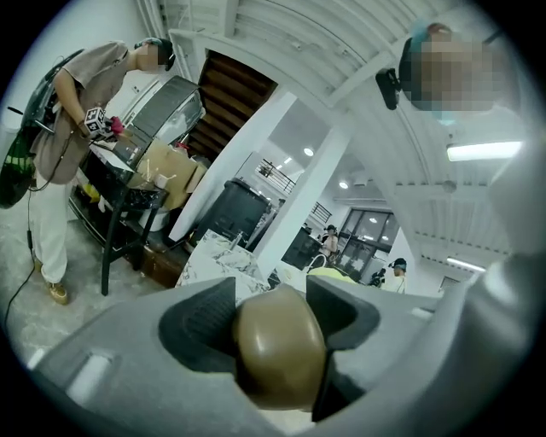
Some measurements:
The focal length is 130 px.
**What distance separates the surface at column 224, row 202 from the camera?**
Approx. 134 centimetres

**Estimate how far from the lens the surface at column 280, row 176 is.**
Approx. 654 centimetres

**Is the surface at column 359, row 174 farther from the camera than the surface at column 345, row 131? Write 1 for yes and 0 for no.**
1

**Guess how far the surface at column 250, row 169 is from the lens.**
Approx. 252 centimetres

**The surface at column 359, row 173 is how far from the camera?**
Approx. 481 centimetres

